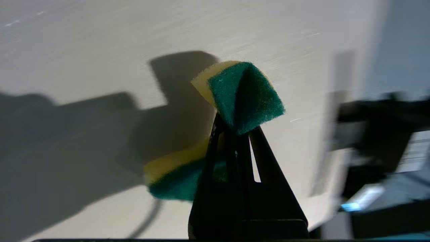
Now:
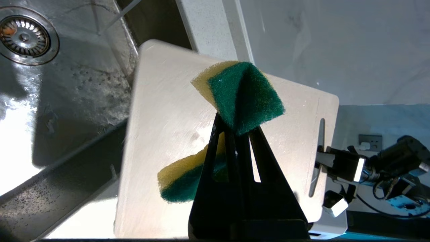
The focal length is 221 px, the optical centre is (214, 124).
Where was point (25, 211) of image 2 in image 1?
out of view
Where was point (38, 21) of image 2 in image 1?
out of view
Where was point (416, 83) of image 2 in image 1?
out of view
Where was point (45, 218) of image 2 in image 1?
out of view
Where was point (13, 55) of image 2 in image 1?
out of view
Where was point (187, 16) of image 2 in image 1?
out of view
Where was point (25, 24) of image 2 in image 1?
out of view
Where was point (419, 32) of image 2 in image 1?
out of view
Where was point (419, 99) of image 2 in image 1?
out of view
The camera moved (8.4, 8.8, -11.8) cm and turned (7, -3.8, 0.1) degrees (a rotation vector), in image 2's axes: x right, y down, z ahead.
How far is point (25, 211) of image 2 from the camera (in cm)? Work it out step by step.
Match in image 1: out of view, so can't triangulate
Depth ≈ 38.0 cm
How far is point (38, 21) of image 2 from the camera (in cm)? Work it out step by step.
Match in image 1: out of view, so can't triangulate
Depth ≈ 47.7 cm
